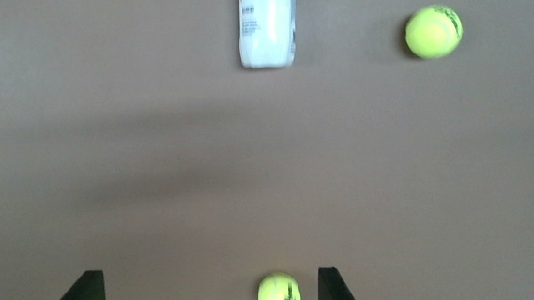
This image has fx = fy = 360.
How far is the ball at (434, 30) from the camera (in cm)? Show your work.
Physical span: about 6.7 cm
Edges: (434, 5), (434, 57)
Span in pixels = 57 - 5 = 52 px
Distance from the camera = focal length * physical span / span in pixels = 360 * 6.7 / 52 = 46.4 cm
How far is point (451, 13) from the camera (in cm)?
46.6
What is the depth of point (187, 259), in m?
0.599
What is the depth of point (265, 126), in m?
0.550
